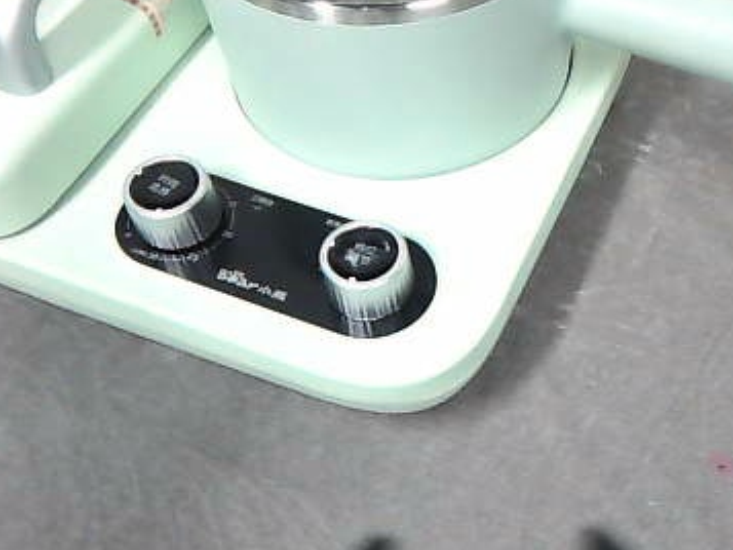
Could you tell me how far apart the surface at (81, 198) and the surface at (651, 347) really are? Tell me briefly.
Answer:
Best guess: 24.5 cm.
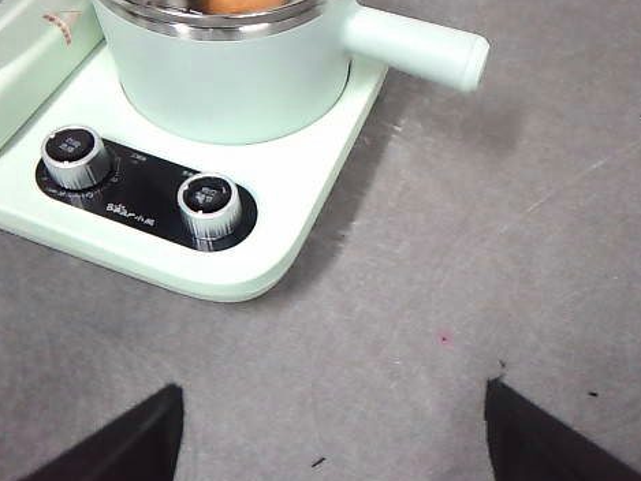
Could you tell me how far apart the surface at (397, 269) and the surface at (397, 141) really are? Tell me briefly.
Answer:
Best guess: 11.2 cm.
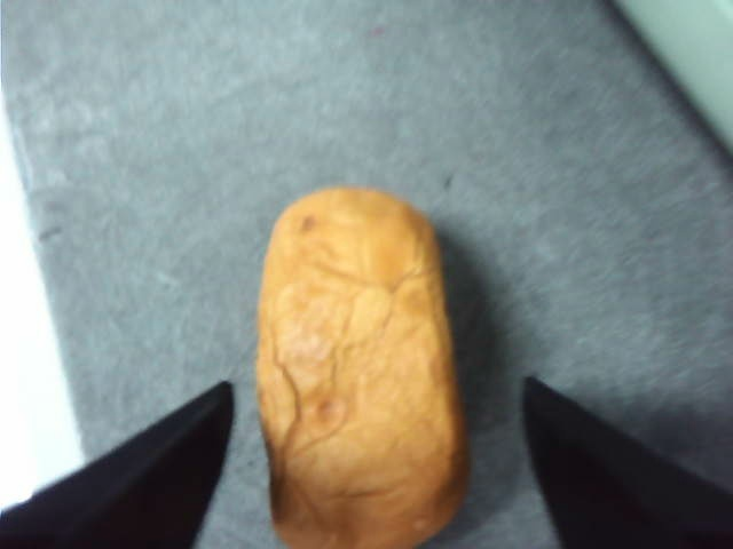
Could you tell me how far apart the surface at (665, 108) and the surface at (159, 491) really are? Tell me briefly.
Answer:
Best guess: 17.2 cm.
